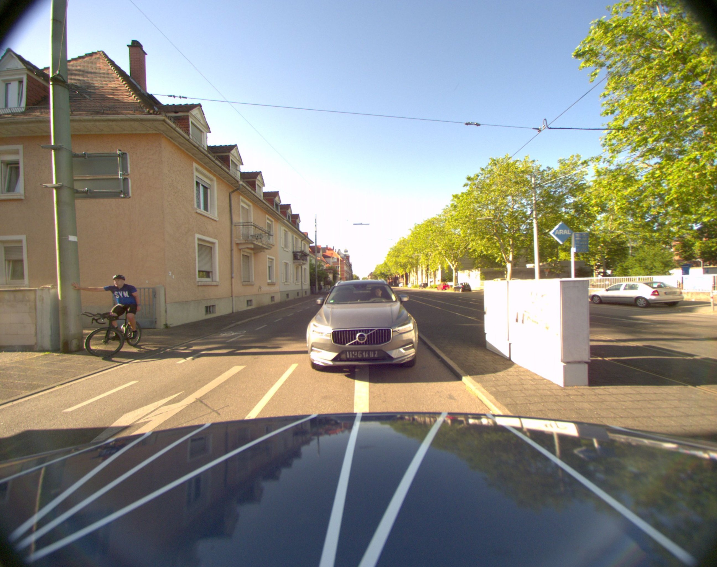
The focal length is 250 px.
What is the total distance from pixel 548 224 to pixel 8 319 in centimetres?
3477

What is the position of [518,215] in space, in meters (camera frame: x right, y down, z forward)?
(19.88, -8.86, 31.50)

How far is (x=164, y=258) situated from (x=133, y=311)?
11.6ft

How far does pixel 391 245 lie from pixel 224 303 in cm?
6896

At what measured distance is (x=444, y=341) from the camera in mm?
6613

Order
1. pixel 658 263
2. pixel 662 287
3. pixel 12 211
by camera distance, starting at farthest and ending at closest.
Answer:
pixel 658 263, pixel 662 287, pixel 12 211

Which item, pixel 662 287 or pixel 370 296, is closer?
pixel 370 296

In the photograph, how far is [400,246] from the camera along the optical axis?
76489mm

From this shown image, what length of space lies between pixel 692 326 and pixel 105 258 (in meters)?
19.9

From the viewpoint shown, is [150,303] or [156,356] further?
[150,303]

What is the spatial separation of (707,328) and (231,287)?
1858cm

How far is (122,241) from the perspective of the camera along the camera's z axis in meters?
9.21

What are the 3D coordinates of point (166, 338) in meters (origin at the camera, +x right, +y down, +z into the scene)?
(-6.40, 1.71, 8.33)

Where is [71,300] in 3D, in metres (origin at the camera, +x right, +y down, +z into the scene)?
(-6.75, 0.33, 5.90)

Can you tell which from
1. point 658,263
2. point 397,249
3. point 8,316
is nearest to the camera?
point 8,316

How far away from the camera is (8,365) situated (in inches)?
210

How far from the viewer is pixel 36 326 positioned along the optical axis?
577 centimetres

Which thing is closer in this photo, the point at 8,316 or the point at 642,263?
the point at 8,316

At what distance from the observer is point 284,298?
23.3m

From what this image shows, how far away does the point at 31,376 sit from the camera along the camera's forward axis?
487 cm

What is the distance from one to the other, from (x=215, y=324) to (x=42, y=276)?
6040 millimetres

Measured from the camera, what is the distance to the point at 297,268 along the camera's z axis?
2885cm

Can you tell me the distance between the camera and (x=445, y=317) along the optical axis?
10752mm
